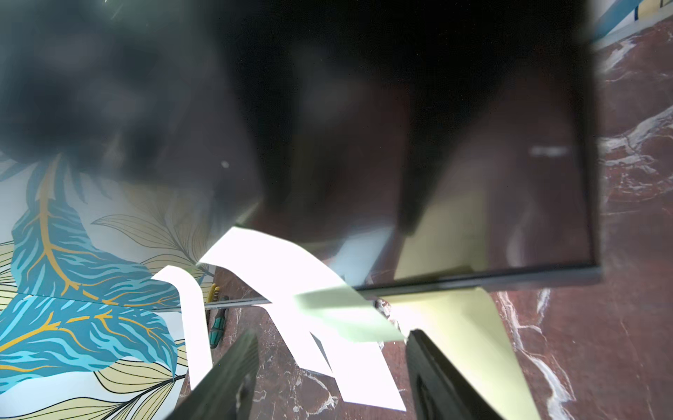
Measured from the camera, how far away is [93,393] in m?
0.574

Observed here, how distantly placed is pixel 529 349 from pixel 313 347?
188 millimetres

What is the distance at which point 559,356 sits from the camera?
0.629 ft

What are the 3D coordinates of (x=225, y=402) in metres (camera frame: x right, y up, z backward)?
(-0.029, -0.051, -0.065)

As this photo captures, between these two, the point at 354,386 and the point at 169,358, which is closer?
the point at 354,386

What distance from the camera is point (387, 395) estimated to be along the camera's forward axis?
0.463 ft

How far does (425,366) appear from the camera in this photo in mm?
75

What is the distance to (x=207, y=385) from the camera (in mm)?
65

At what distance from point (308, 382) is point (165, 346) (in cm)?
57.8

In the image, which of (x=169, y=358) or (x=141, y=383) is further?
(x=169, y=358)

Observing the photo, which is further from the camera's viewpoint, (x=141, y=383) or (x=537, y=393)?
(x=141, y=383)

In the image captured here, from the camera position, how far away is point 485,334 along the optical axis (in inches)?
3.94

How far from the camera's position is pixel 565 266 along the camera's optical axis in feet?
0.253

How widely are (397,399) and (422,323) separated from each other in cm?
5.4

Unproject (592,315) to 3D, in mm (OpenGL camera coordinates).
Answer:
(209, -81, -188)

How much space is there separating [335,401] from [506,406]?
0.279 meters

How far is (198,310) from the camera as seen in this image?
0.404ft

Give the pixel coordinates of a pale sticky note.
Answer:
[346, 316]
